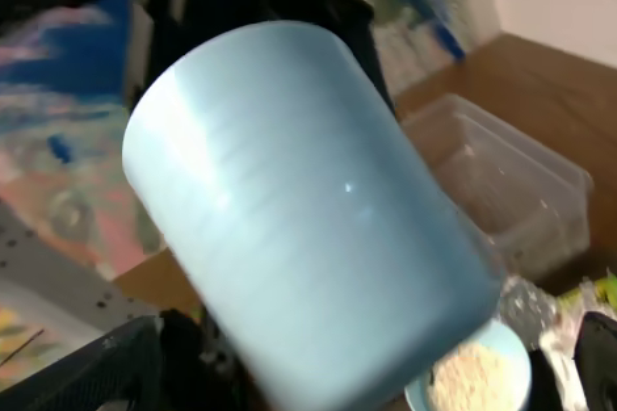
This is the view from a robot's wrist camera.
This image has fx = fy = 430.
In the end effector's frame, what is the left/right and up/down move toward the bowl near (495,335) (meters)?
right 0.121 metres; down 0.227 metres
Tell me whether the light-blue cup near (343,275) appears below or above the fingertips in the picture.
above
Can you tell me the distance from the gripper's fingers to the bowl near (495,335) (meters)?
about 0.359 metres
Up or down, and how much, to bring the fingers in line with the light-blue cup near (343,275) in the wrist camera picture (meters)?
up 0.020 metres
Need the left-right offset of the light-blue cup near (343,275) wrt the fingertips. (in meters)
left 0.005 metres
